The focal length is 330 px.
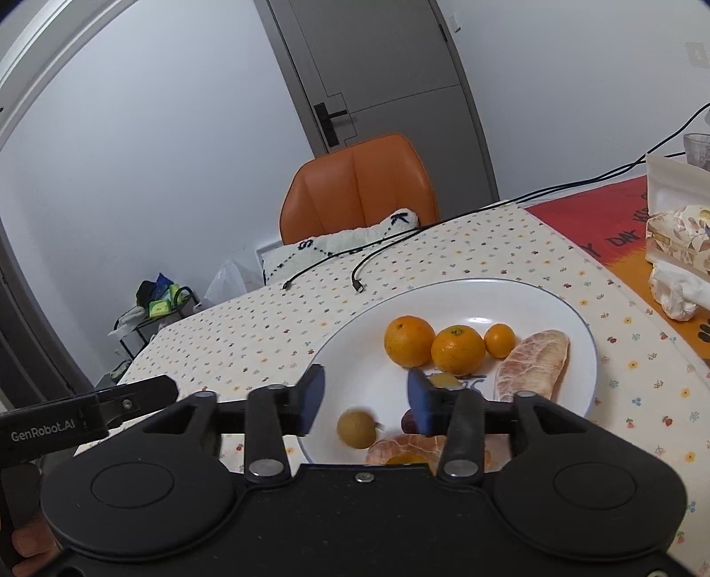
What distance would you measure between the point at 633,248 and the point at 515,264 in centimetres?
15.4

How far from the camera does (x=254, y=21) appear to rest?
1.203 m

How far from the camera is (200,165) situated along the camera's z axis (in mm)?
1534

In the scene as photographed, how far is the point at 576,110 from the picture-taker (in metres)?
0.751

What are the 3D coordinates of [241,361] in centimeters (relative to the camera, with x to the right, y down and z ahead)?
(-14.8, 8.1, 37.1)

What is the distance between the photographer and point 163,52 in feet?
3.943

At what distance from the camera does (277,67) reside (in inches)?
52.84

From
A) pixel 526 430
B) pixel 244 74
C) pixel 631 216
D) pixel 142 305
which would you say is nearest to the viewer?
pixel 526 430

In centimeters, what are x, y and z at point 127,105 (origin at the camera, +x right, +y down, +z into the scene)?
(-137.1, -108.5, 130.8)

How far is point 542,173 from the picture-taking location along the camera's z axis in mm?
1128

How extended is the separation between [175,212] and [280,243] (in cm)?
66.7

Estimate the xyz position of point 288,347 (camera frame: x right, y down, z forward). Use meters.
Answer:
(-0.087, 0.061, 0.366)

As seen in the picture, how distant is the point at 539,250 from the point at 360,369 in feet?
0.836

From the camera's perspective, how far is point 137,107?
132.6 cm

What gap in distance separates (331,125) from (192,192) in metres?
0.841

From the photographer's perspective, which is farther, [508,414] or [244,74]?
[244,74]

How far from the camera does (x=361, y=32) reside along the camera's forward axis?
127.8cm

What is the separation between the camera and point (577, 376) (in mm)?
165

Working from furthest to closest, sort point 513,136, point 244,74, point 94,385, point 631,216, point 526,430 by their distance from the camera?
1. point 94,385
2. point 244,74
3. point 513,136
4. point 631,216
5. point 526,430

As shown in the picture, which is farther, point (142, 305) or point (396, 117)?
point (142, 305)

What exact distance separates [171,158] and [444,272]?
1.764 metres

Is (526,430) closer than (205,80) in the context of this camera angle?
Yes

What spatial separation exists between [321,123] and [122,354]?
1948 mm
